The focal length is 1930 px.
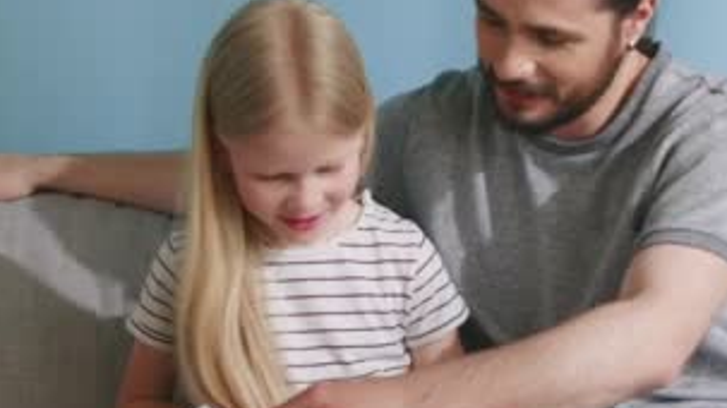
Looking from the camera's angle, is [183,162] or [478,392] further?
[183,162]

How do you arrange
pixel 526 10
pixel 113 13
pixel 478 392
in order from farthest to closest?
pixel 113 13, pixel 526 10, pixel 478 392

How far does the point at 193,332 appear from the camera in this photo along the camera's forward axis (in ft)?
6.15

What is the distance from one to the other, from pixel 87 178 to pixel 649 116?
2.17ft

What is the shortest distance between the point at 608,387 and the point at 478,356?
13 centimetres

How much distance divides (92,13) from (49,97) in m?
0.12

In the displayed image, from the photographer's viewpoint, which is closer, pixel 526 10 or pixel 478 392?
pixel 478 392

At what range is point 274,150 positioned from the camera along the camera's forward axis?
1.81 metres

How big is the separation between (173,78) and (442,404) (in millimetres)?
1010

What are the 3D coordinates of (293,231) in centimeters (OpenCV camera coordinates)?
(-7, 3, 190)

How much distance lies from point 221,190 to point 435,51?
0.61m

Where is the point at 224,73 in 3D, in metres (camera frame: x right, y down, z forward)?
(-0.13, -0.13, 1.86)

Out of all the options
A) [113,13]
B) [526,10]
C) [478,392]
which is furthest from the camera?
[113,13]

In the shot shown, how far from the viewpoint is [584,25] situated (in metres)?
1.93

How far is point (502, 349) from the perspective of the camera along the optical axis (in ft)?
5.43

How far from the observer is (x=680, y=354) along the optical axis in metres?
1.73

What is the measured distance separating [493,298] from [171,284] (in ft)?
1.09

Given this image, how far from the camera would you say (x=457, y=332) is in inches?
78.0

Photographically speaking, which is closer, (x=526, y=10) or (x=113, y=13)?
(x=526, y=10)

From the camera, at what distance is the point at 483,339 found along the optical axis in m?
2.04

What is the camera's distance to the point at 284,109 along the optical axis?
1.81 m

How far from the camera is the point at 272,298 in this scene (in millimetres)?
1929

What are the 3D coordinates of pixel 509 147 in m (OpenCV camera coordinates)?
(0.16, -0.06, 2.04)
